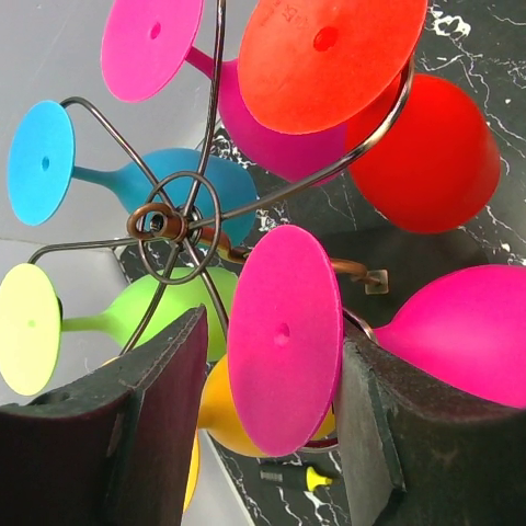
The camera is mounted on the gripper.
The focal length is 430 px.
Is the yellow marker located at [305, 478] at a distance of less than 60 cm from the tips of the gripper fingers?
Yes
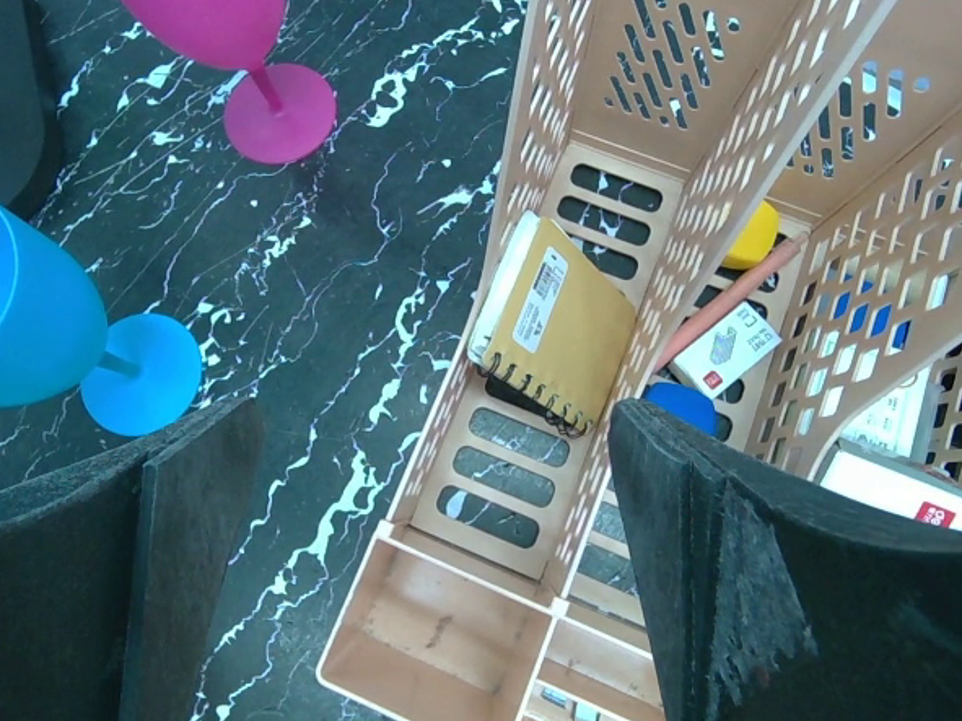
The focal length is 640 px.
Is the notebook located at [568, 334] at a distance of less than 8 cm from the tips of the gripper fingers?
No
